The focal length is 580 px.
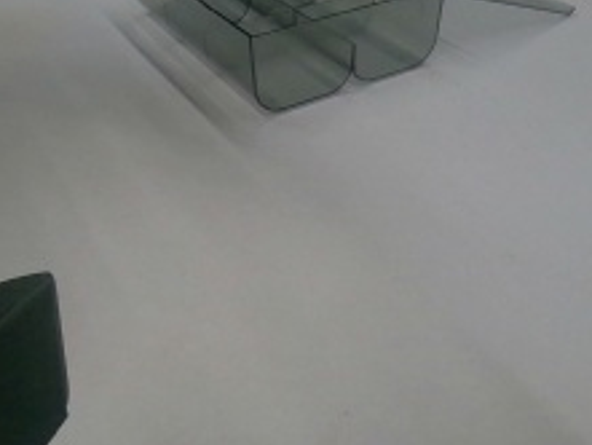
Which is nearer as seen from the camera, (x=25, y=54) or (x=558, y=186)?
(x=558, y=186)

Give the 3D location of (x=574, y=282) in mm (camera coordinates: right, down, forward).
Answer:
(102, 22, 215)

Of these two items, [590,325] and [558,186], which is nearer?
[590,325]

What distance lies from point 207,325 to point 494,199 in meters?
0.135

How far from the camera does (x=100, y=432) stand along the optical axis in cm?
17.0

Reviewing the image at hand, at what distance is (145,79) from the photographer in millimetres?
346

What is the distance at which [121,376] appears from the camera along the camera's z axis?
7.31 inches

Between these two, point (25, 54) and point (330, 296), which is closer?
point (330, 296)

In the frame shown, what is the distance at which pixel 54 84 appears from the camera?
34.4cm

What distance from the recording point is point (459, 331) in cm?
19.8

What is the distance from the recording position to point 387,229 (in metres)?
0.240

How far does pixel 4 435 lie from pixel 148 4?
15.38 inches

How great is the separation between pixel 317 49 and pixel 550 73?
139mm

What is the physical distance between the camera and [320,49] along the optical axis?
0.304m

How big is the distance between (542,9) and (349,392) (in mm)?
340

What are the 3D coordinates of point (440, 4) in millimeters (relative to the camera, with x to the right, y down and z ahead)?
(79, -119, 327)

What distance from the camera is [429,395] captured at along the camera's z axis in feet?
0.588

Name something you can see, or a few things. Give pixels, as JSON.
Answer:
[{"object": "box", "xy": [290, 14]}]
